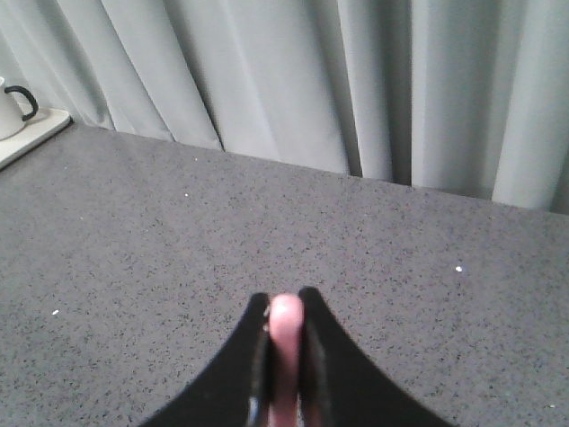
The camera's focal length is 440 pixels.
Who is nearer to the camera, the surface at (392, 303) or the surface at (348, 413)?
The surface at (348, 413), I think.

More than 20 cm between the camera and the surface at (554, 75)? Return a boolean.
True

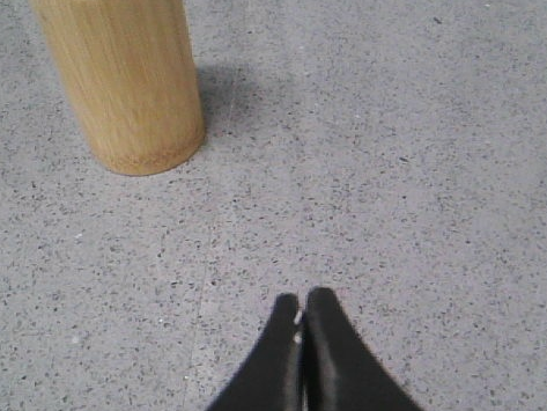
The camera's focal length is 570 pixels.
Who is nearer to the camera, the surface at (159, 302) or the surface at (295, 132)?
The surface at (159, 302), I think.

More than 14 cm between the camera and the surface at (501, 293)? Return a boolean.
True

